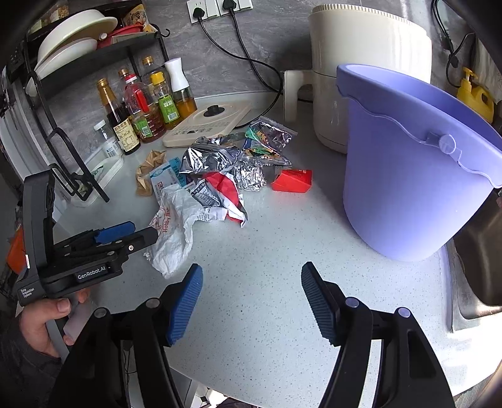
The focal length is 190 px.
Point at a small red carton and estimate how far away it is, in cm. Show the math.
Pixel: (292, 180)
Opposite edges: (274, 180), (312, 181)
Size in pixels = √((312 - 274)² + (181 - 180)²) = 38 px
True size ≈ 5.0 cm
Distance from the camera = focal length · true size / size in pixels = 190 · 5.0 / 38 = 25.0 cm
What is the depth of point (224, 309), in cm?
17.3
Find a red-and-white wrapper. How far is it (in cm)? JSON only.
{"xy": [226, 195], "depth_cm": 20.6}
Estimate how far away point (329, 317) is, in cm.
6.5
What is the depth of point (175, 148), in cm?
40.9
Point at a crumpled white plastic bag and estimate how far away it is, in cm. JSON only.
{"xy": [176, 226], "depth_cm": 21.4}
